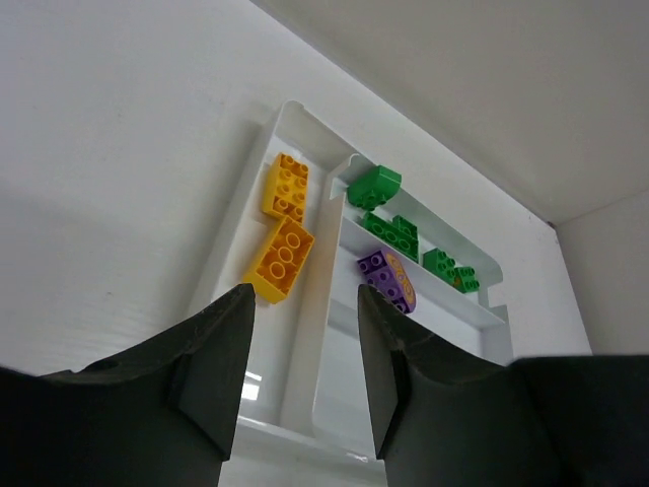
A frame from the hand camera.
Gripper fingertips to the green brick at [370, 192], straight line: more than 0.61 metres?
no

is the purple brick at [381, 268] right of the gripper?
yes

moving the gripper right: does that increase its distance from the yellow brick at [274, 271]?
yes

The yellow brick at [274, 271] is the goal: which vertical direction on screen gets the green brick at [370, 192] there?
down

